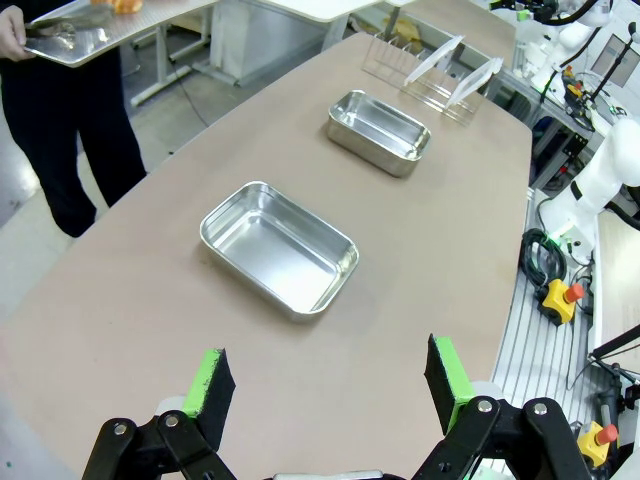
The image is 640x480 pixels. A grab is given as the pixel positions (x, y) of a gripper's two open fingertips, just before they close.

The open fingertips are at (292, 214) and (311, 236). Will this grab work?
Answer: No

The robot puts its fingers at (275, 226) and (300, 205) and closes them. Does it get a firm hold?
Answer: Yes

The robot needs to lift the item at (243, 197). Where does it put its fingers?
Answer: [[224, 291], [262, 272]]

